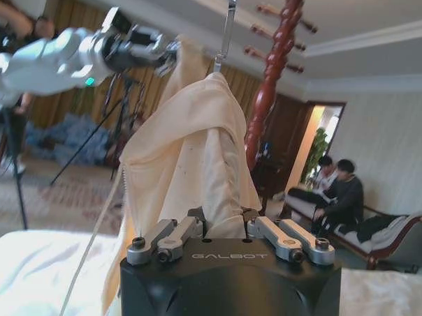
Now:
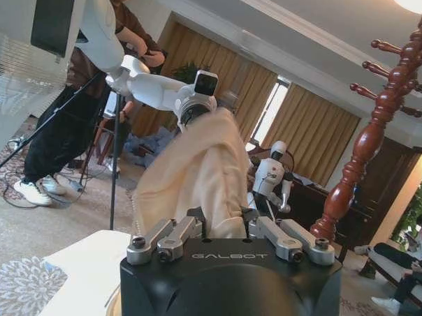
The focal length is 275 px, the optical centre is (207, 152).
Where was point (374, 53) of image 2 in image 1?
[266, 18]
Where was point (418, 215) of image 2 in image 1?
[318, 158]
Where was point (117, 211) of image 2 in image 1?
[30, 214]
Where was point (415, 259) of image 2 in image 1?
[319, 195]
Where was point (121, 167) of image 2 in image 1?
[27, 165]
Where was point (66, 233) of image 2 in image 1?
out of view
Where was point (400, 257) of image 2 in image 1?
[308, 196]
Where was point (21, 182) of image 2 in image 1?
out of view
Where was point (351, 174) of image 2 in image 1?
[255, 130]
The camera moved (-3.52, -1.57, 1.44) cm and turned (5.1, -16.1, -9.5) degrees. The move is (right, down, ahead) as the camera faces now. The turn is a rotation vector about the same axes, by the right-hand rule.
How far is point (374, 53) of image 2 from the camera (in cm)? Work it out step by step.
Match in image 1: (266, 18)
Lens distortion: small
Without the rotation = (266, 18) rotated by (-5.1, 16.1, 9.5) degrees = (372, 52)
Shift in x = 372 - 374 = -2 px, too small to triangulate
Depth: about 342.1 cm
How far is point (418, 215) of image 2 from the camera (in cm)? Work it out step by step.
Match in image 1: (318, 158)
Lens distortion: small
Without the rotation = (318, 158) rotated by (-5.1, 16.1, 9.5) degrees = (418, 215)
Shift in x = 418 - 418 = 0 px, too small to triangulate
Depth: about 493.8 cm
